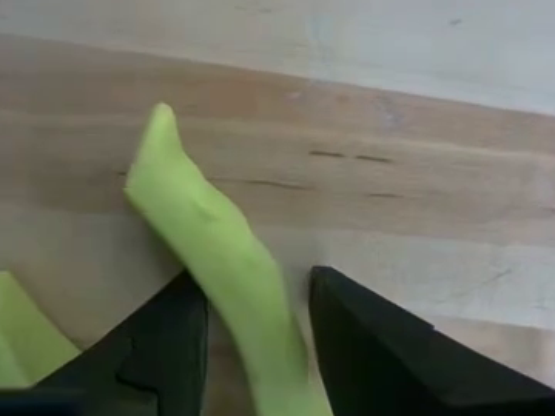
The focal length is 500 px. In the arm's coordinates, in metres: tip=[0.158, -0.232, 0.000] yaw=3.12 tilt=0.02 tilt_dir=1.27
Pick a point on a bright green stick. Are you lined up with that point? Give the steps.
Bright green stick: at (210, 225)
Going straight down, the gripper lands at: (260, 285)
Error right in the image ~ -0.010 m
Error up in the image ~ 0.019 m
Image right, in the arm's axes = (cos(yaw), sin(yaw)) = (cos(3.12), sin(3.12)) = (-1.000, 0.022)
Image up, in the arm's axes = (-sin(yaw), cos(yaw)) = (-0.022, -1.000)
Move = error right * image right + error up * image up = -0.010 * (-1.000, 0.022) + 0.019 * (-0.022, -1.000) = (0.010, -0.019) m
Target = tip + move = (0.158, -0.232) + (0.010, -0.019) = (0.168, -0.251) m
Distance to move = sqrt(0.010**2 + (-0.019)**2) = 0.021 m
Lined up (within 0.02 m)? 0.021 >= 0.02, so no
